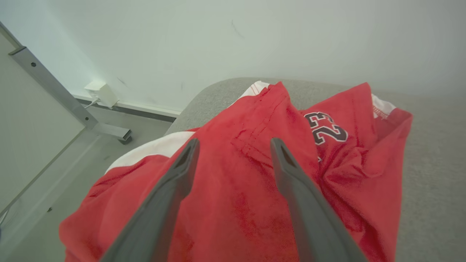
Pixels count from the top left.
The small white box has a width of 114 mm.
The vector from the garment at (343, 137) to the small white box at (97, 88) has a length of 797 mm.
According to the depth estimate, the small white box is 654 mm from the camera.
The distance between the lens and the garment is 151 mm.
